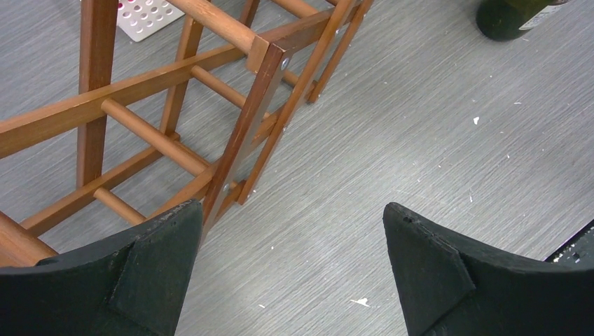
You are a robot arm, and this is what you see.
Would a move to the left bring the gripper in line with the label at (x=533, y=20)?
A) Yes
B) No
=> B)
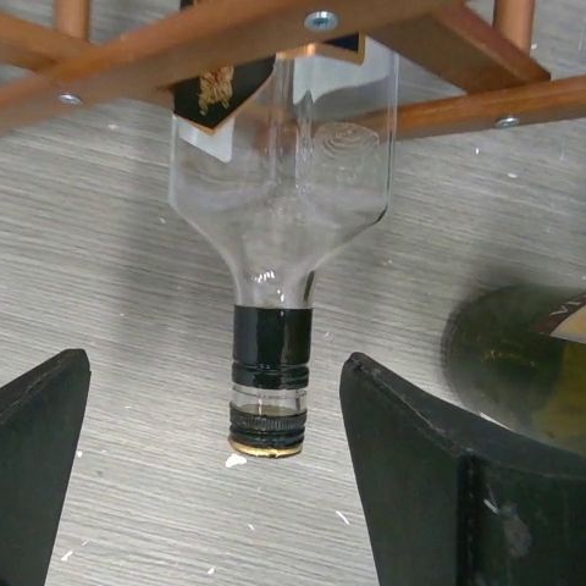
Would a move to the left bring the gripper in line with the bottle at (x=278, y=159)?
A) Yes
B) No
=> B)
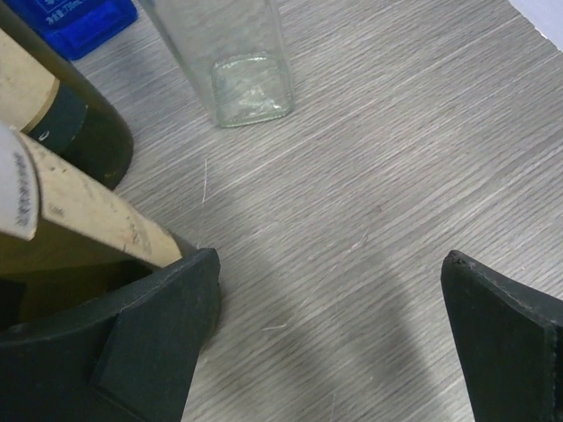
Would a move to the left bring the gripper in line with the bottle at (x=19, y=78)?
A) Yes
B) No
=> A)
